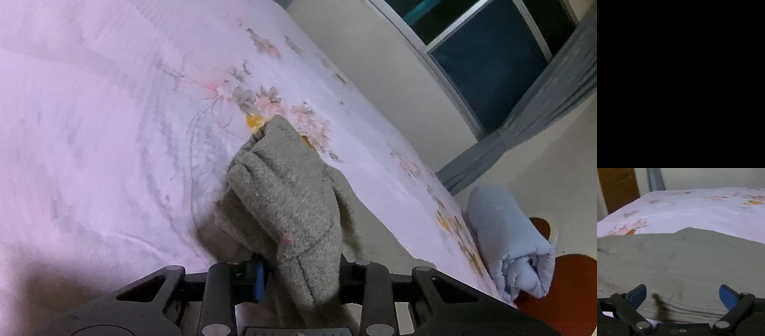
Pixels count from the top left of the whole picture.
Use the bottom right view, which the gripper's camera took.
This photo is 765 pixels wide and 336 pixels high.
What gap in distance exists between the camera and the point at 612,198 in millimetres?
2041

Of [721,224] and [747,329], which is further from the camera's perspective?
[721,224]

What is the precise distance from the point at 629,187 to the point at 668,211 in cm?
170.2

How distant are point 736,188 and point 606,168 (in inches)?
83.86

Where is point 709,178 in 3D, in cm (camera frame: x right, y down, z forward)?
(36.9, -98.1, 154.4)

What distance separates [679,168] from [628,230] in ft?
4.985

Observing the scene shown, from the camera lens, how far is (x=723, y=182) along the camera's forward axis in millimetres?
1521

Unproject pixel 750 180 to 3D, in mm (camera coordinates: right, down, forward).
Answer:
(897, -946, 1398)

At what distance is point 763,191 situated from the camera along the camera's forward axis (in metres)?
0.858

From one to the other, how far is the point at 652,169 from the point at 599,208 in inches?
52.66

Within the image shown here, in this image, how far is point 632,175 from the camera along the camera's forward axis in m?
1.728

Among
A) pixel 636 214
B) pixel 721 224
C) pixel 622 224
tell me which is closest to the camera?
pixel 721 224

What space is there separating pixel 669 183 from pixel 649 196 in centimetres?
76.5

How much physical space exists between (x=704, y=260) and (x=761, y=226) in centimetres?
26.0

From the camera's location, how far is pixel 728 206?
0.549m

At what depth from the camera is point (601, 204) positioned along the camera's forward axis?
6.993ft

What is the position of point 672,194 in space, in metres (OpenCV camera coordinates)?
(-0.077, -0.506, 1.093)

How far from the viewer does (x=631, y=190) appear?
74.12 inches

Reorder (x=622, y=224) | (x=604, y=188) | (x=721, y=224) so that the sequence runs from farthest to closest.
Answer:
1. (x=604, y=188)
2. (x=622, y=224)
3. (x=721, y=224)

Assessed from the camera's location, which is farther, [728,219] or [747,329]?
[728,219]

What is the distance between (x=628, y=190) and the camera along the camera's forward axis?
189.7 centimetres

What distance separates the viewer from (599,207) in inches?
82.37

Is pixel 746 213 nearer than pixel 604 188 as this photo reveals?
Yes
